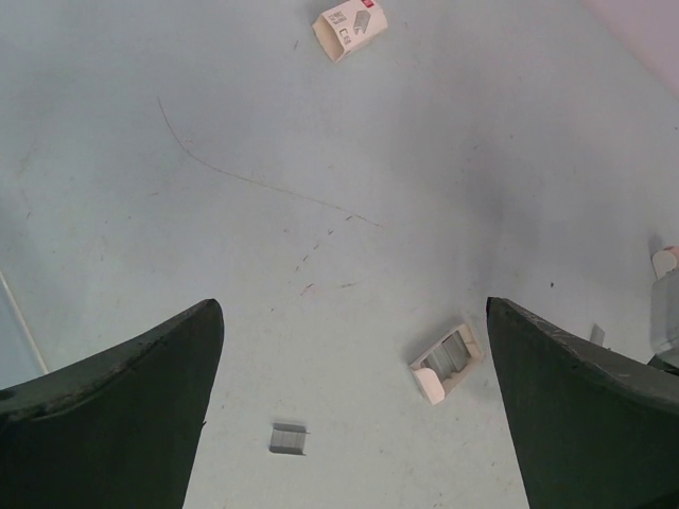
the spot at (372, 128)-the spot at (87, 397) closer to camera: spot at (87, 397)
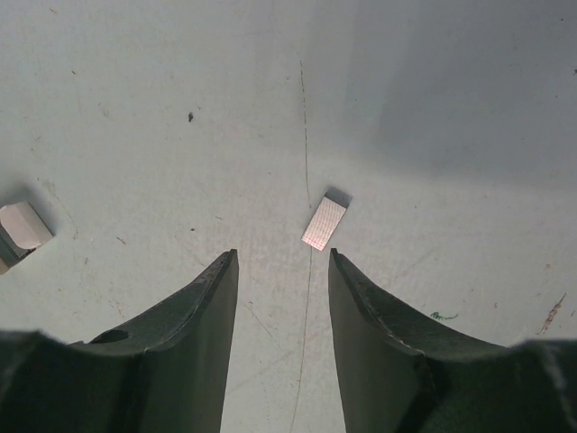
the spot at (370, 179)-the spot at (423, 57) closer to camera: spot at (423, 57)
